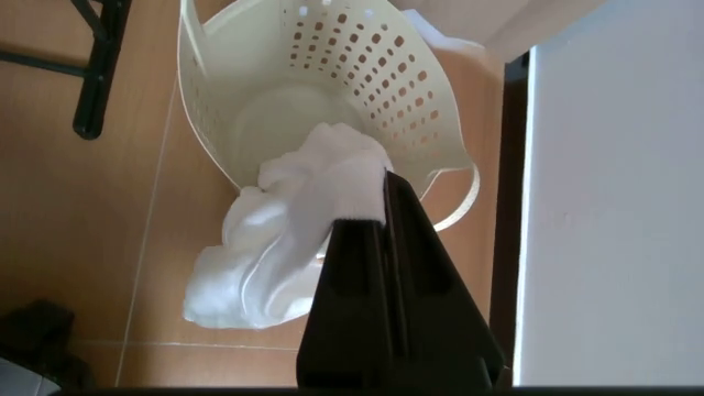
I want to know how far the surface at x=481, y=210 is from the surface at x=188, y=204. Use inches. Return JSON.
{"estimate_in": 27.9}

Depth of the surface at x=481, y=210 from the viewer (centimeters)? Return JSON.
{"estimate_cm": 93.5}

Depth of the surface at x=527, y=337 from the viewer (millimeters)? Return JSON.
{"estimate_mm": 810}

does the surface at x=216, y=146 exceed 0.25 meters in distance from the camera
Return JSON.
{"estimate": true}

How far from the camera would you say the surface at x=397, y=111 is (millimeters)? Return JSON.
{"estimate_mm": 713}

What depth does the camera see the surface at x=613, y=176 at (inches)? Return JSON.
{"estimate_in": 26.6}

